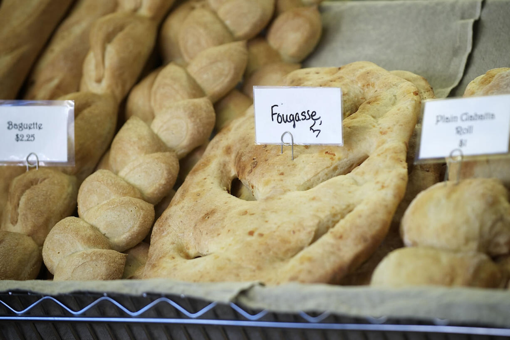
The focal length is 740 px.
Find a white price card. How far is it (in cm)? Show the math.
Position in the image: (298, 115)
Edges: (255, 112), (341, 117)
Span in pixels = √((341 − 255)² + (117 − 112)²) = 86 px
Actual span ≈ 8.5 cm
Distance from the camera = focal length × actual span / span in pixels = 740 × 8.5 / 86 = 73.1 cm
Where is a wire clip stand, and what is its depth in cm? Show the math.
Position in the image: (456, 161)
Edges: (455, 183), (456, 148)
Span in pixels = √((456 − 455)² + (183 − 148)²) = 35 px
Actual span ≈ 3.1 cm
Distance from the camera = focal length × actual span / span in pixels = 740 × 3.1 / 35 = 65.5 cm
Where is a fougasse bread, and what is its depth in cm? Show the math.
Position in the image: (295, 192)
Edges: (144, 276), (419, 102)
Span in pixels = √((419 − 144)² + (276 − 102)²) = 325 px
Actual span ≈ 31.9 cm
Distance from the camera = focal length × actual span / span in pixels = 740 × 31.9 / 325 = 72.6 cm
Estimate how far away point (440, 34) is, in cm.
94.1
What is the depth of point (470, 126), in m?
0.637
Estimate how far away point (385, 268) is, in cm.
60.4
